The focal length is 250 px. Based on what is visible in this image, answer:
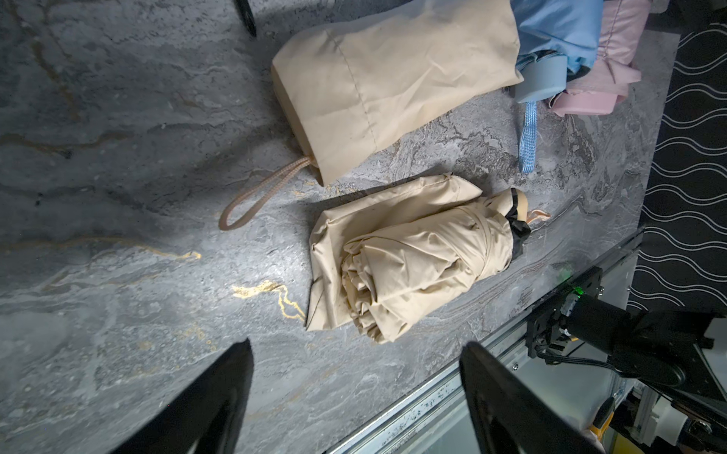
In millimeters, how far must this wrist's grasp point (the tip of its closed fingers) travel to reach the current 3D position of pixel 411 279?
69

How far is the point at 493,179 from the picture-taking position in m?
0.258

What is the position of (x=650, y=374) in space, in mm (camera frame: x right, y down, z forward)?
(362, 186, 315)

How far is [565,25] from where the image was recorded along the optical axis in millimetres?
181

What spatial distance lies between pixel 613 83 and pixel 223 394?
353mm

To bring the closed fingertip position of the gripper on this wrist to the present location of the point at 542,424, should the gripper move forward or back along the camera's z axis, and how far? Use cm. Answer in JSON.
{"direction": "back", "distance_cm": 3.7}

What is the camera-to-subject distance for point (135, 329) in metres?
0.138

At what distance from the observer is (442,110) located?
0.505 feet

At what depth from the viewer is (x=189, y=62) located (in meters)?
0.124

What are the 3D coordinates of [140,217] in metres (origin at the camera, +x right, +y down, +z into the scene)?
(-0.110, 0.001, 0.128)

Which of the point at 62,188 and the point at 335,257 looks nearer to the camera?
the point at 62,188

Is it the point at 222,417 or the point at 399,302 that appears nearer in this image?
the point at 222,417

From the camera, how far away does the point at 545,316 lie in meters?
0.363

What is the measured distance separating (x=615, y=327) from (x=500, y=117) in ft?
1.088

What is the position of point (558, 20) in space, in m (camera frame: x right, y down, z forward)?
(0.144, -0.131, 0.182)

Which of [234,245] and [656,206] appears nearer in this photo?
[234,245]

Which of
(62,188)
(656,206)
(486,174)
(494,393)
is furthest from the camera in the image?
(656,206)

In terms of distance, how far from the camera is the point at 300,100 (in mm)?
118

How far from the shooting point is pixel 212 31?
0.126 meters

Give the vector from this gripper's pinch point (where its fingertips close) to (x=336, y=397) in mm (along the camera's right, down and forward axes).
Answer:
(-18, 97, 123)

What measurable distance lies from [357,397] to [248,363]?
17.5 centimetres

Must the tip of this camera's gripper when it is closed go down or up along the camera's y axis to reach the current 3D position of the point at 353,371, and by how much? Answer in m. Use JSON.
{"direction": "down", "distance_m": 0.077}

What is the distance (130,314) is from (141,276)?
0.82 inches

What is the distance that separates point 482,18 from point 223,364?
20.2 cm

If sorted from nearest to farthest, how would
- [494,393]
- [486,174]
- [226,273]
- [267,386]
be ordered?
[494,393] → [226,273] → [267,386] → [486,174]

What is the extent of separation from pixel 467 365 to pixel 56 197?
0.185 metres

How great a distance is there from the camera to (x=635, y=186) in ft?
1.481
